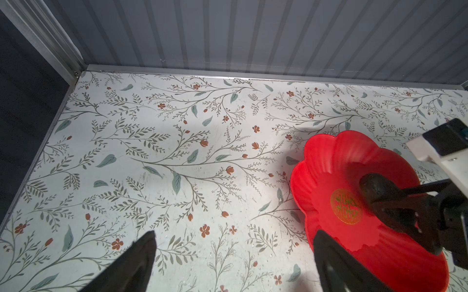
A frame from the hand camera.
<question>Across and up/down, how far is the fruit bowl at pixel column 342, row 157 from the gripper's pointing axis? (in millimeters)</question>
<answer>222 millimetres right; 80 millimetres down.</answer>
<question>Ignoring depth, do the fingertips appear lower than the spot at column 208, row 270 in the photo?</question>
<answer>No.</answer>
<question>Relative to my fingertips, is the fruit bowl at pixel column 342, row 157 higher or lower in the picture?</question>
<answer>Higher.</answer>
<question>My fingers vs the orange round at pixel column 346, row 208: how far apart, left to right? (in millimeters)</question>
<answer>211 millimetres right.</answer>
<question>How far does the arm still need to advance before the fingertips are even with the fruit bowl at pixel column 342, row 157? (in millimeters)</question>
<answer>Approximately 222 millimetres.</answer>
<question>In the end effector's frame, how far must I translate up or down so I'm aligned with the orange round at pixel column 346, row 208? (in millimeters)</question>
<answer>144 millimetres down.</answer>
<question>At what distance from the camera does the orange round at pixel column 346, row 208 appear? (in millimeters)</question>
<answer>Approximately 303 millimetres.</answer>
